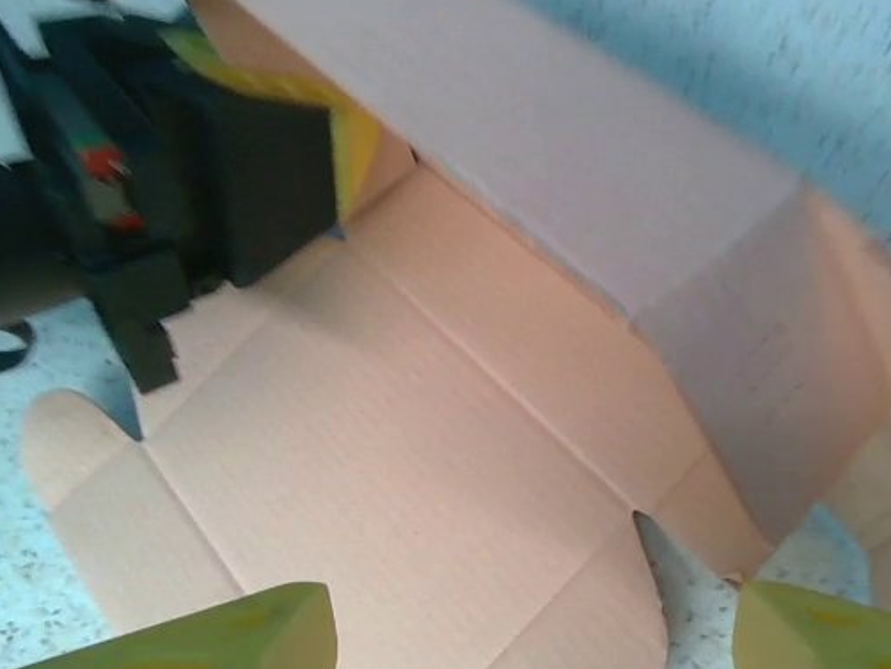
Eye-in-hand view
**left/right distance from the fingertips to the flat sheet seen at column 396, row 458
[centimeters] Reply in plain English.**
Compared with the fingertips, the flat sheet seen at column 396, row 458 sits off to the side by 4.2 centimeters left.

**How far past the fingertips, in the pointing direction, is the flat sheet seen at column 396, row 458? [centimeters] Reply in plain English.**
Looking down the gripper's axis, the fingertips are behind the flat sheet seen at column 396, row 458 by 11.7 centimeters.

